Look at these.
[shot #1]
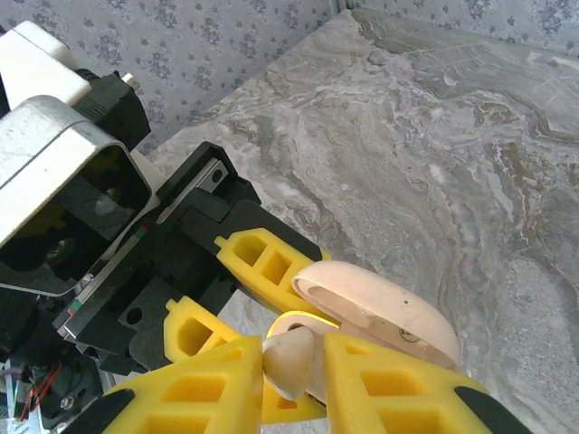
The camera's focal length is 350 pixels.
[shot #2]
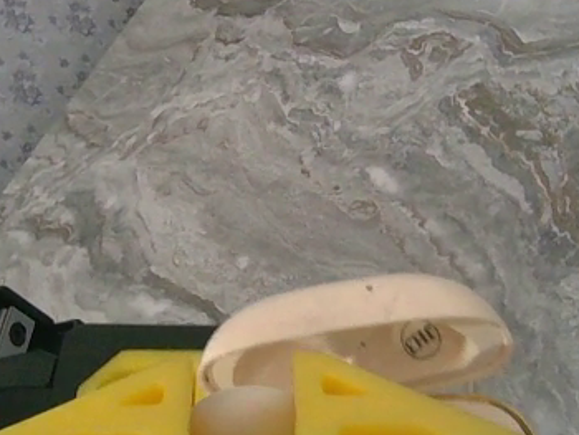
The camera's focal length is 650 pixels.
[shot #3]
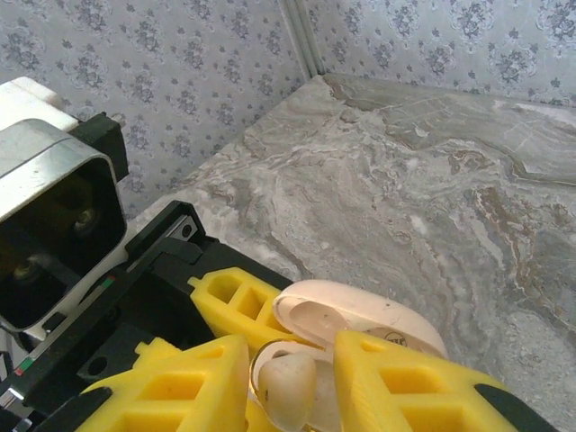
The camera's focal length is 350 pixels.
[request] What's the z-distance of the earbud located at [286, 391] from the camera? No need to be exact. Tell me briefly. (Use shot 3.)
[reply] 9 cm, roughly.
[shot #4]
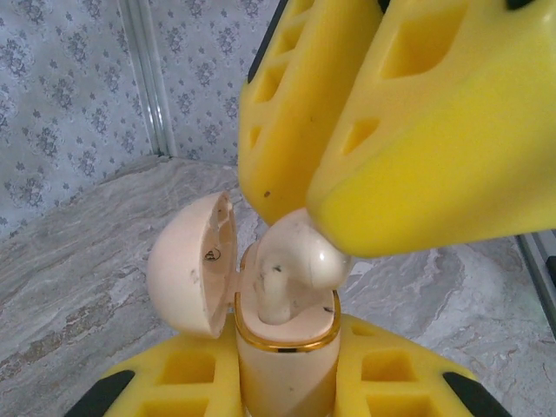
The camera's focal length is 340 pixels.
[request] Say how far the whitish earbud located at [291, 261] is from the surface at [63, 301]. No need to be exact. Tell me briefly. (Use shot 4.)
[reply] 43 cm or so.
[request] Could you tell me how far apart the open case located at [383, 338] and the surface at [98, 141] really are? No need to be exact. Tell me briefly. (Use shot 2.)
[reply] Estimated: 59 cm.
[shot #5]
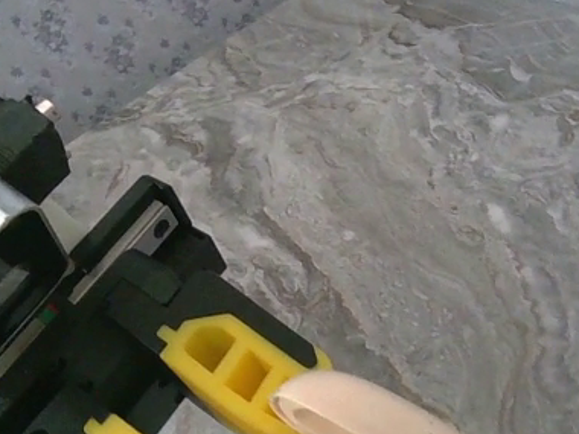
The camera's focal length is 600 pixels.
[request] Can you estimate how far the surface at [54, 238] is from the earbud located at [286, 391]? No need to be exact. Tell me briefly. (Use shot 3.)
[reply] ~7 cm
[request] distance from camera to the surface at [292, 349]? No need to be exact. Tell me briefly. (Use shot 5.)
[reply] That's 15 cm.
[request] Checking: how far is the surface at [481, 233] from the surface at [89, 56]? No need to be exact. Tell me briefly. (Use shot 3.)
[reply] Around 62 cm.
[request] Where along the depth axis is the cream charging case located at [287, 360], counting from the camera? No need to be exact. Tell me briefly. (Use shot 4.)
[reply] Estimated at 6 cm.
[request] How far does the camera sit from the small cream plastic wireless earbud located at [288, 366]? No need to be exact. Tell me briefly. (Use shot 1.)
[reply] I'd estimate 9 cm.
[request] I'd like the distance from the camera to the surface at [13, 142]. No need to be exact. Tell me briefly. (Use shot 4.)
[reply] I'd say 51 cm.
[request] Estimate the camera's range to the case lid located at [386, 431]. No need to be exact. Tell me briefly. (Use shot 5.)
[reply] Somewhere near 11 cm.
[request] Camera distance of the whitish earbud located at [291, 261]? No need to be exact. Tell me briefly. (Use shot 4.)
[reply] Estimated at 6 cm.
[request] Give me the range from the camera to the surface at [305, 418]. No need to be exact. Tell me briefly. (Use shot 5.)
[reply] It's roughly 13 cm from the lens.
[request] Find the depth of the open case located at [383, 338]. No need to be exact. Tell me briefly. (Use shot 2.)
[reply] That's 11 cm.
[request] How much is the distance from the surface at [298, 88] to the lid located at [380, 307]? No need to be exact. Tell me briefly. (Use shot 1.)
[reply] Just about 59 cm.
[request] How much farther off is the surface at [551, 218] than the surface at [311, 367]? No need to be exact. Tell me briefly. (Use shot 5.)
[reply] Roughly 30 cm.
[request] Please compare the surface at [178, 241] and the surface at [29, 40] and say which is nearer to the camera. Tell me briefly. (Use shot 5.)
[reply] It looks like the surface at [178, 241] is nearer.
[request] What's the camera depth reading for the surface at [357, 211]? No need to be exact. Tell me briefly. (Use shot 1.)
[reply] I'd say 44 cm.
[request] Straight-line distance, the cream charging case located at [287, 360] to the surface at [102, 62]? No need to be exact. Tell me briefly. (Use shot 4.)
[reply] It's about 74 cm.
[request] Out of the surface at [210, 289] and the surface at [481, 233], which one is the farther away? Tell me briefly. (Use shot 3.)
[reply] Farther: the surface at [481, 233]
